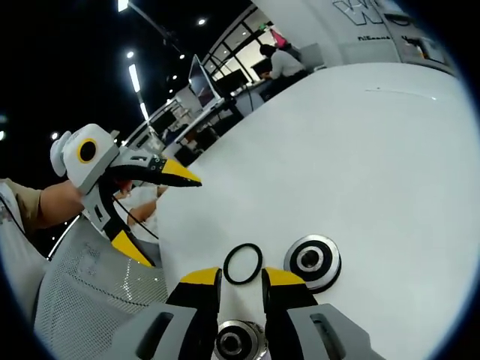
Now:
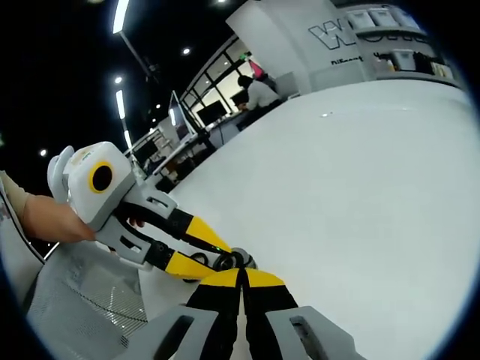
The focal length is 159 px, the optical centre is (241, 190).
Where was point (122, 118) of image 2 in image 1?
[137, 91]
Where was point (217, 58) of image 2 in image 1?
[235, 28]
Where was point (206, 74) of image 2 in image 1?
[224, 44]
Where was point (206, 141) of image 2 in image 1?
[232, 107]
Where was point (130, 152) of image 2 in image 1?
[147, 124]
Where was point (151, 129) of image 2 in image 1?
[169, 100]
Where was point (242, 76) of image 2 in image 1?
[264, 45]
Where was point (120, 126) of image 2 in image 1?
[135, 99]
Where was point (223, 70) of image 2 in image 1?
[241, 40]
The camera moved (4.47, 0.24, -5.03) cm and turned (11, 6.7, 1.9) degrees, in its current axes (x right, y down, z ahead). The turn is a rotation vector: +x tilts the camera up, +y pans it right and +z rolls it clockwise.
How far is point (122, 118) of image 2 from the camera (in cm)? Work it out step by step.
Same point in image 1: (137, 91)
Lens distortion: too large to triangulate
Depth ≈ 250.9 cm
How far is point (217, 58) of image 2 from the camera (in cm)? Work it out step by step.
Same point in image 1: (235, 28)
Lens distortion: too large to triangulate
Depth ≈ 272.0 cm
